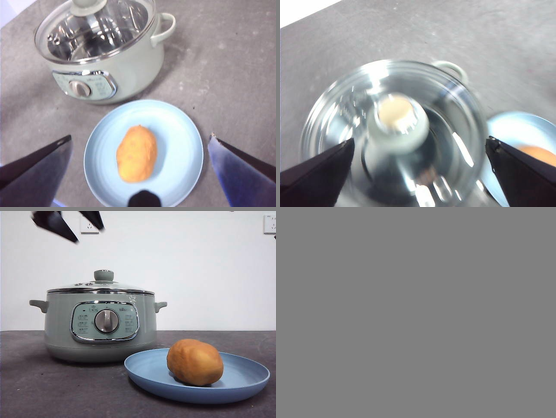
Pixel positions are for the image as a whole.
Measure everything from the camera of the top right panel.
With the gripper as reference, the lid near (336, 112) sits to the left.
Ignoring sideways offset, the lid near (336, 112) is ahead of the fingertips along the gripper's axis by 14.4 cm.
